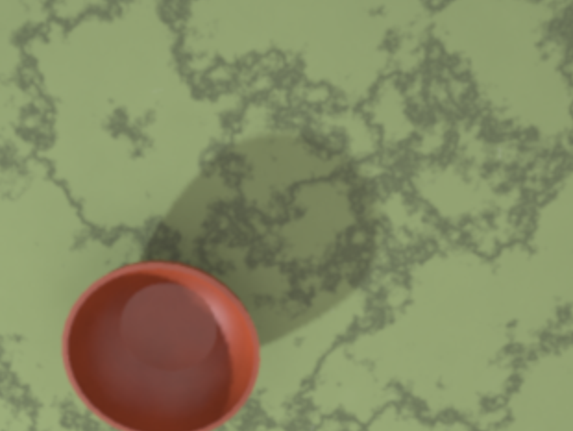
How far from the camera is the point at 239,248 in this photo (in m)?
0.35

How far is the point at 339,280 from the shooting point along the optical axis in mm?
359

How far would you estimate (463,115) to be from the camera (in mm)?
337

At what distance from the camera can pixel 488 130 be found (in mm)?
340

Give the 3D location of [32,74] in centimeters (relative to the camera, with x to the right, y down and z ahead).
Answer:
(-12.5, -6.9, 32.2)

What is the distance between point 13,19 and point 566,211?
0.29m

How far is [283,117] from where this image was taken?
0.33 m

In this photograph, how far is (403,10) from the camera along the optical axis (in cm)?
32.2

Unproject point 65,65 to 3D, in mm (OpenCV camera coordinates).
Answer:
(-108, -73, 321)

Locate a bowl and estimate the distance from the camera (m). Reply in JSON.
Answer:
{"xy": [161, 350], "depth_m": 0.361}

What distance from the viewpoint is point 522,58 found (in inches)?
13.04

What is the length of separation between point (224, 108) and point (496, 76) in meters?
0.13

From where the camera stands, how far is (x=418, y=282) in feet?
1.18

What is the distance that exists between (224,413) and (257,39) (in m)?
0.19
